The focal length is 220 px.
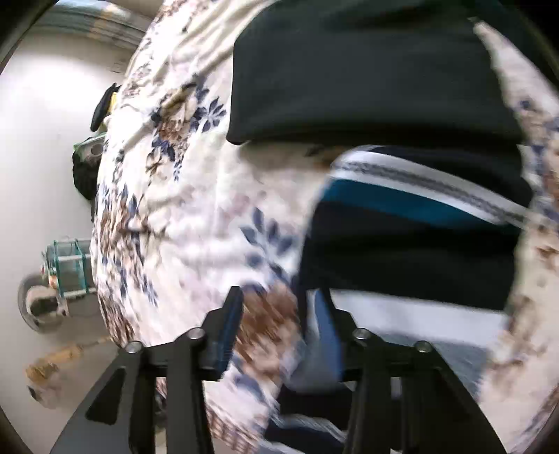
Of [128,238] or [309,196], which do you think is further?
[128,238]

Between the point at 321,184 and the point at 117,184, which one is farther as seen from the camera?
the point at 117,184

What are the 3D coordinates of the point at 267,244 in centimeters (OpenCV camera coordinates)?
(-1.4, 1.1, 23.8)

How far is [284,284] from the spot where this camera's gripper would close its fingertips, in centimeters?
10.4

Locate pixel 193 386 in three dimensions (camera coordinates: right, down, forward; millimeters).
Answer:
(-26, 45, 49)

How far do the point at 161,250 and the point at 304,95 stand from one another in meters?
0.327

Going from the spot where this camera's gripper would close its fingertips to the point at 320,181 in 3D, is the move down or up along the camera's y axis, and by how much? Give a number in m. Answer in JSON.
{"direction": "up", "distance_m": 0.089}

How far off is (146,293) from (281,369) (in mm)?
328

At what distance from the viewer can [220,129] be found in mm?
259

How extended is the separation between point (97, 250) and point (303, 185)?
2.617 feet

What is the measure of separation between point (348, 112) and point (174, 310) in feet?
1.269

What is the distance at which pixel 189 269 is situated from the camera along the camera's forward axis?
0.998 feet

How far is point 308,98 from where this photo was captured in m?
0.162

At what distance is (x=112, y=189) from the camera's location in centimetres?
47.3

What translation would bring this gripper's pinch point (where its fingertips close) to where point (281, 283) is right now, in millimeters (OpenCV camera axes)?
(1, 17, 104)

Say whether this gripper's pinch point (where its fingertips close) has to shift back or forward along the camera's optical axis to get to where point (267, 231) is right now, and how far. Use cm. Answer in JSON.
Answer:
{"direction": "forward", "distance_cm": 10.8}

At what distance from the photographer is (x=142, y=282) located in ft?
1.289

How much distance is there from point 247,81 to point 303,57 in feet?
0.217

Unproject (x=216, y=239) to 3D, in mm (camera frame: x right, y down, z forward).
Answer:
(-84, 7, 274)

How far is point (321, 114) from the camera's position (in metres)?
0.160

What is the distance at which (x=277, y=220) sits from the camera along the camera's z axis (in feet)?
0.758

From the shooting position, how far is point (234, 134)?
0.705 ft

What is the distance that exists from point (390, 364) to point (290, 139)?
207mm

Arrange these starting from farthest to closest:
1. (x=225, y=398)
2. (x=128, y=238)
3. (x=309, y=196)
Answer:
(x=128, y=238) → (x=225, y=398) → (x=309, y=196)

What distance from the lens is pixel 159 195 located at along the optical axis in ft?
1.085

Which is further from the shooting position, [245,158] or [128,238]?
[128,238]

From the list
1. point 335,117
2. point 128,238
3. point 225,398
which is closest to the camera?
point 335,117
